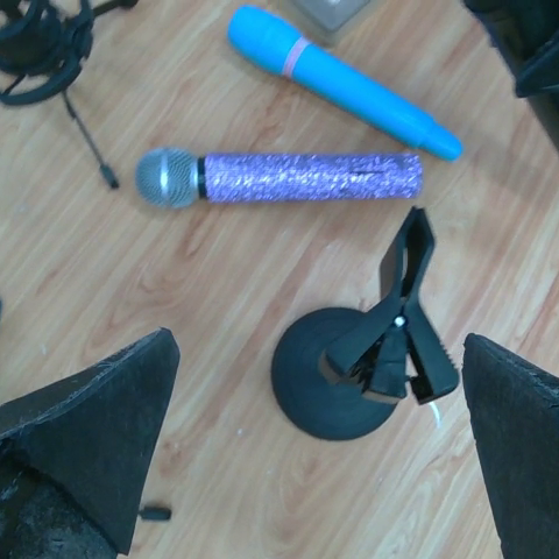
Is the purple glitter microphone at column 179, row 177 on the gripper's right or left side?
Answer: Left.
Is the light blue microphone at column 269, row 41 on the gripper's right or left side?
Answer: Left.
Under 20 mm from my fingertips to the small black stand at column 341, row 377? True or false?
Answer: False.
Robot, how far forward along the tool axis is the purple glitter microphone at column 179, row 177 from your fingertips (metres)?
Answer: ~0.239 m.
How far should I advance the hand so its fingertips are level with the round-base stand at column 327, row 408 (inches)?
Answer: ~3.8 in.
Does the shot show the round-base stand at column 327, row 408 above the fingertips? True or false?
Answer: False.
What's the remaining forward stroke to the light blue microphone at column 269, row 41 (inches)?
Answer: ~14.3 in.
